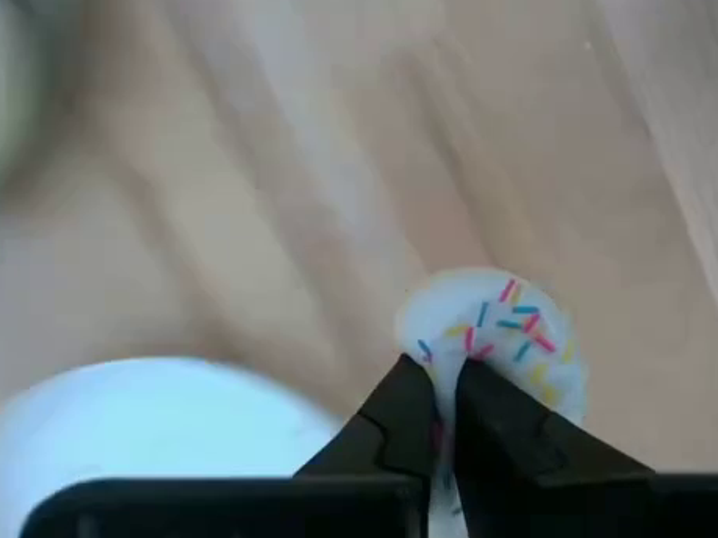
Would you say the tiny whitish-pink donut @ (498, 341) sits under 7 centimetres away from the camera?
No.
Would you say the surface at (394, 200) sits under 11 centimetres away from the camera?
No.
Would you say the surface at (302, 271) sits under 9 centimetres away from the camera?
No.
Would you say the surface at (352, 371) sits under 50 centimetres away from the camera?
Yes.
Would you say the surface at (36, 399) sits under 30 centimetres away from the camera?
Yes.
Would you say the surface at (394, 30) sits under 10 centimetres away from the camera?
No.
